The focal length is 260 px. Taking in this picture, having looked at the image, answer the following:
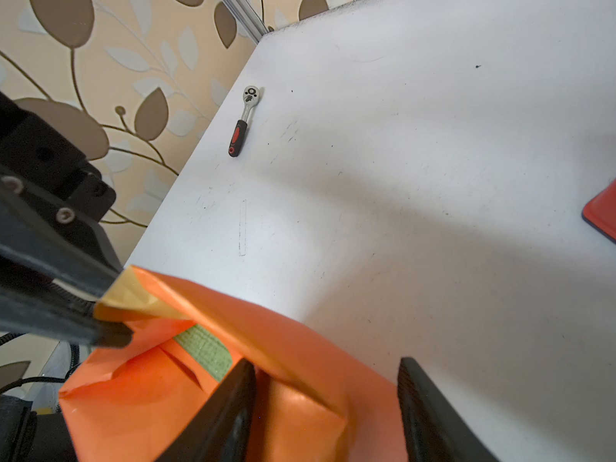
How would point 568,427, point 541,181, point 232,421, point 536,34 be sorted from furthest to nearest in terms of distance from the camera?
point 536,34, point 541,181, point 568,427, point 232,421

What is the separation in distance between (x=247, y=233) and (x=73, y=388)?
0.800ft

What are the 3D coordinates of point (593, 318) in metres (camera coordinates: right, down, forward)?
(0.161, 0.047, 0.134)

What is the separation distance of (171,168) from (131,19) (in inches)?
11.05

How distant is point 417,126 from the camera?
0.845 ft

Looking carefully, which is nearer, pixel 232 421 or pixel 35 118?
pixel 232 421

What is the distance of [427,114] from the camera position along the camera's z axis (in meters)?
0.255

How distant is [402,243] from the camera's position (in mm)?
220

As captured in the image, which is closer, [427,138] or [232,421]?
[232,421]

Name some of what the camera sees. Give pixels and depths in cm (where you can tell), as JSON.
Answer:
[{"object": "ratchet", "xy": [243, 119], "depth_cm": 48.4}, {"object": "gift box", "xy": [205, 354]}]

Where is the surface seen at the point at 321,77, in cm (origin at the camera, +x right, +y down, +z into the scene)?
(2.3, -22.8, 40.6)

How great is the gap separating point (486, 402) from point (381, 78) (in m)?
0.327

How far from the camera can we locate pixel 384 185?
9.98 inches

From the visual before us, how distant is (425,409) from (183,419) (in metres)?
0.096

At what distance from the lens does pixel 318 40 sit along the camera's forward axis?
464 millimetres

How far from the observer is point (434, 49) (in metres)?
0.283

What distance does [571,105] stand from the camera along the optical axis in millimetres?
178

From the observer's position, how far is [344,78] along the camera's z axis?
36.7 centimetres
